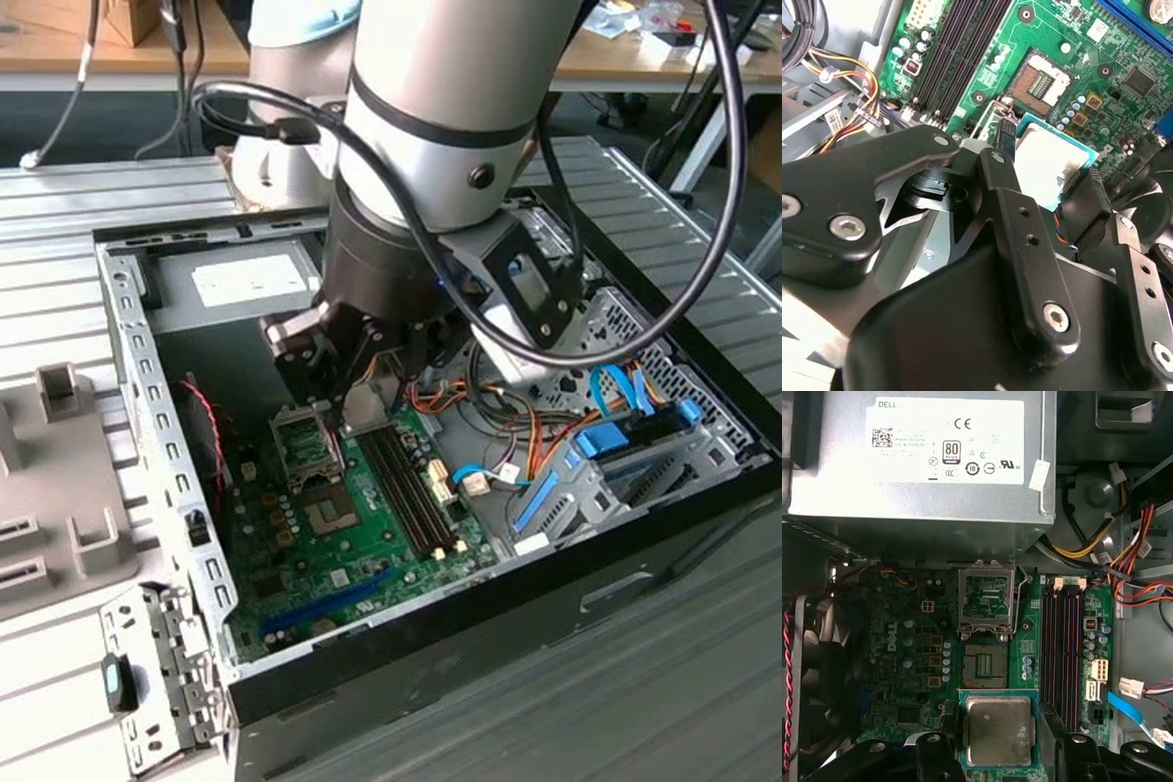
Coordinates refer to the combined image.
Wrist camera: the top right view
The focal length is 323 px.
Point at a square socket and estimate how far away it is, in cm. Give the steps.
Location: (1039, 80)
Edge pixels: (1026, 105), (1052, 63)
Size in pixels = sqrt((1052 - 1026)^2 + (105 - 63)^2) = 49 px
Real size: about 3.9 cm
Depth = focal length * real size / size in pixels = 323 * 3.9 / 49 = 25.7 cm
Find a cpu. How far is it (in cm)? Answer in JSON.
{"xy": [1050, 163], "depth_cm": 14.4}
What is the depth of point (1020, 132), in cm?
13.9
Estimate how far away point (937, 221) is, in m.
0.229
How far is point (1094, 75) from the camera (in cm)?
25.7
